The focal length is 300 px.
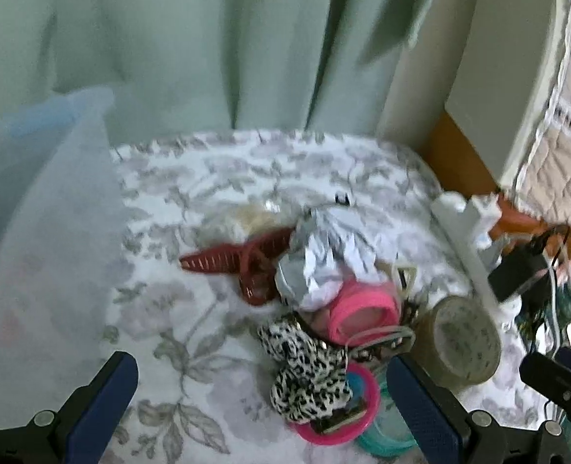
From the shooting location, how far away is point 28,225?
11.4cm

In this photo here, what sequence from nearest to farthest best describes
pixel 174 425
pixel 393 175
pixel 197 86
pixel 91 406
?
pixel 91 406 < pixel 174 425 < pixel 197 86 < pixel 393 175

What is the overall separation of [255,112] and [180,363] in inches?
13.96

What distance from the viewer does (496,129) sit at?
0.31 meters

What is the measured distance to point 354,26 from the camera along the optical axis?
1.046ft

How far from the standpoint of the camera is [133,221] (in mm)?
329

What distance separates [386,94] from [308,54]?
0.541 ft

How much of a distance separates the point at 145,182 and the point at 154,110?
0.378ft

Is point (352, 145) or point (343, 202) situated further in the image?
point (352, 145)

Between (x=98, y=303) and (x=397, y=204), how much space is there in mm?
374

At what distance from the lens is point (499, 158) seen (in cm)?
31.0

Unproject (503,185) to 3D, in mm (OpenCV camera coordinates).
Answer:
(283, -70, 313)

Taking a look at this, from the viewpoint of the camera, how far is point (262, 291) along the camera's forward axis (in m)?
0.27

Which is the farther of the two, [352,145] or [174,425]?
[352,145]

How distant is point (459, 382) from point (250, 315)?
0.19 metres

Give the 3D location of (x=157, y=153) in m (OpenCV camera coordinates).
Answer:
(-0.193, -0.126, 0.424)

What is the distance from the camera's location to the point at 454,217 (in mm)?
348

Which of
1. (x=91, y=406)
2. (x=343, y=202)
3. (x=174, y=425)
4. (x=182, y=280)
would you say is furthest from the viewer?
(x=343, y=202)

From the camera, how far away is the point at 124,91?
0.35 metres

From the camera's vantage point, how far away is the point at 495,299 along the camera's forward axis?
27.5 centimetres

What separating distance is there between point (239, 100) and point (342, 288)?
31.0 centimetres

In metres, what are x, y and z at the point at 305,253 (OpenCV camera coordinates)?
(0.014, 0.015, 0.209)

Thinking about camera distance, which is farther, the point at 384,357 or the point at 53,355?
the point at 384,357
